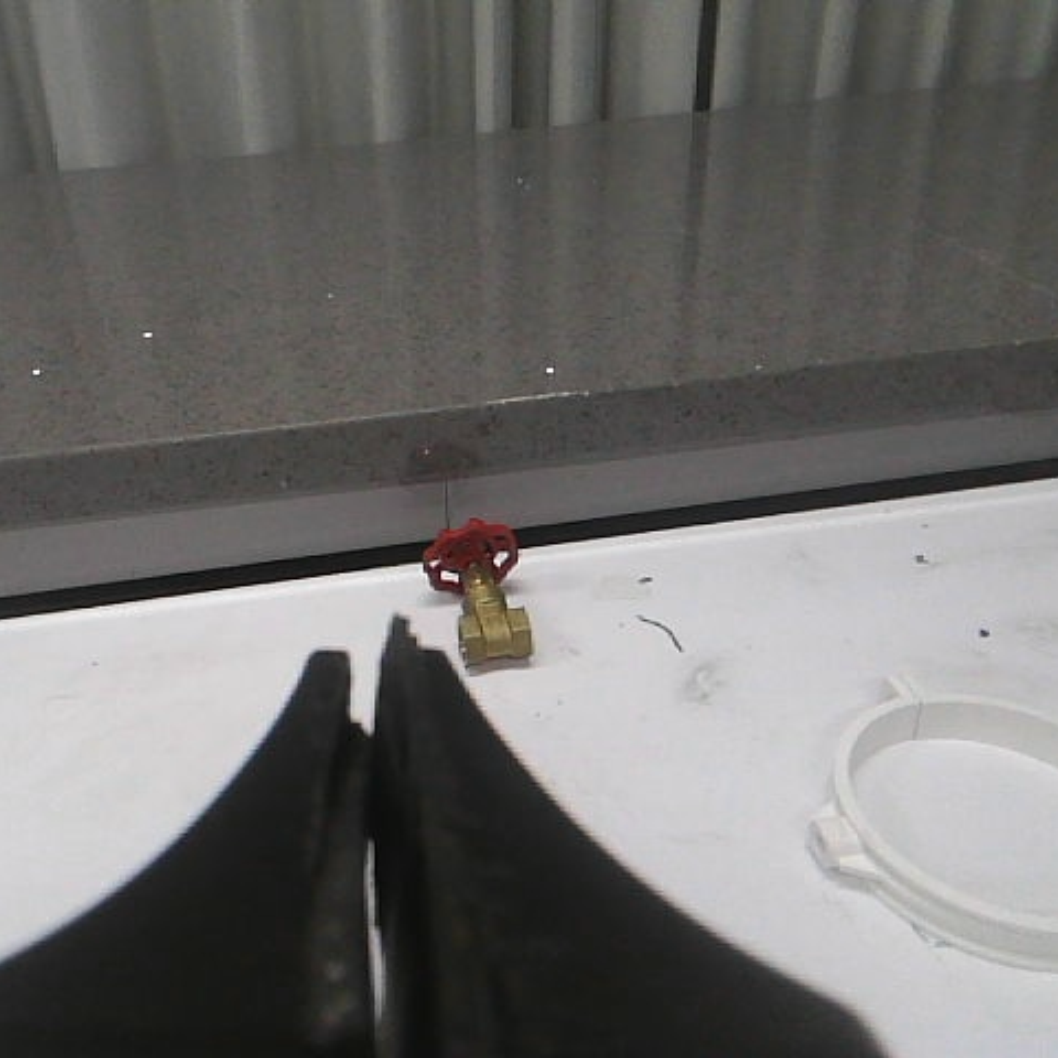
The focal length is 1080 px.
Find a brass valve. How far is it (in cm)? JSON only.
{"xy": [472, 556], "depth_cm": 56.4}
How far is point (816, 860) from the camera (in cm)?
42.0
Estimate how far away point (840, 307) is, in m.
0.653
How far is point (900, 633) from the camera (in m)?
0.534
